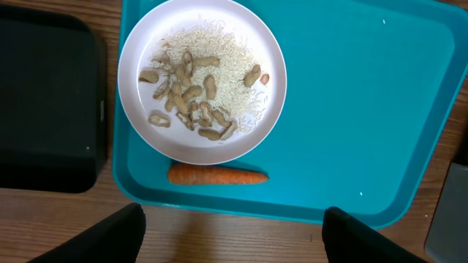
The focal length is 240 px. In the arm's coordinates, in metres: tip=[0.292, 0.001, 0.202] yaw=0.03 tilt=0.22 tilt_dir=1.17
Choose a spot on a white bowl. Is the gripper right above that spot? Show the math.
White bowl: pixel (179, 142)
Spot straight below the gripper: (218, 119)
Error right in the image ≈ -0.048 m
Error up in the image ≈ -0.031 m
Image right, in the arm's axes = (cos(yaw), sin(yaw)) = (cos(0.03), sin(0.03)) = (1.000, 0.030)
Image up, in the arm's axes = (-sin(yaw), cos(yaw)) = (-0.030, 1.000)
Move = error right × image right + error up × image up = -0.048 × (1.000, 0.030) + (-0.031) × (-0.030, 1.000) = (-0.047, -0.032) m
Target = tip + move = (0.292, 0.001) + (-0.047, -0.032) = (0.245, -0.031) m
Distance to move = √((-0.047)² + (-0.032)²) = 0.057 m
Lined up (within 0.02 m)? 0.057 ≥ 0.02, so no
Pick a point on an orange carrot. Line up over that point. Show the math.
Orange carrot: pixel (186, 174)
Spot straight below the gripper: (218, 119)
Error right in the image ≈ -0.040 m
Error up in the image ≈ -0.066 m
Image right, in the arm's axes = (cos(yaw), sin(yaw)) = (cos(0.03), sin(0.03)) = (1.000, 0.030)
Image up, in the arm's axes = (-sin(yaw), cos(yaw)) = (-0.030, 1.000)
Move = error right × image right + error up × image up = -0.040 × (1.000, 0.030) + (-0.066) × (-0.030, 1.000) = (-0.038, -0.067) m
Target = tip + move = (0.292, 0.001) + (-0.038, -0.067) = (0.254, -0.066) m
Distance to move = √((-0.038)² + (-0.067)²) = 0.077 m
Lined up already (within 0.02 m)? 0.077 ≥ 0.02, so no
